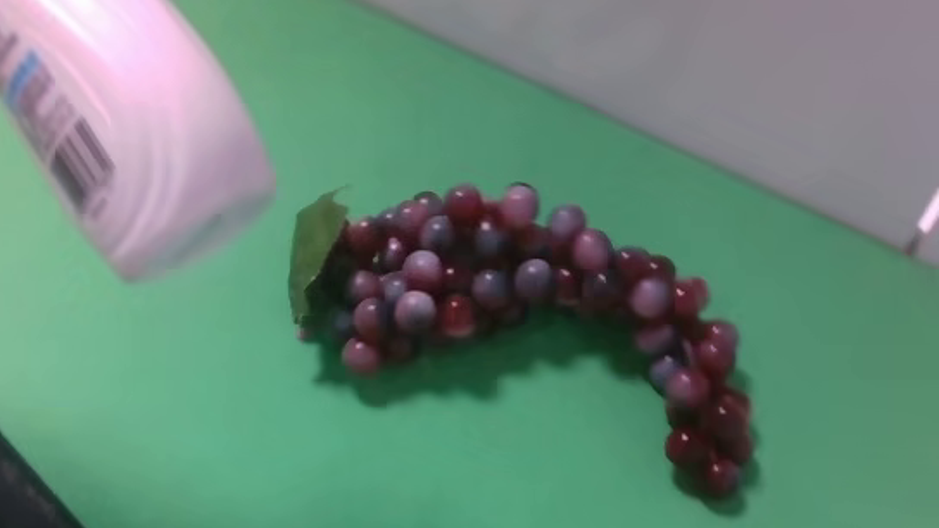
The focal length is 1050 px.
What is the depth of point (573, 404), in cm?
49.0
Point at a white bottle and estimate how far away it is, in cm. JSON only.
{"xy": [132, 114], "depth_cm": 19.0}
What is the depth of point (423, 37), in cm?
63.9
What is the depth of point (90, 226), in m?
0.202
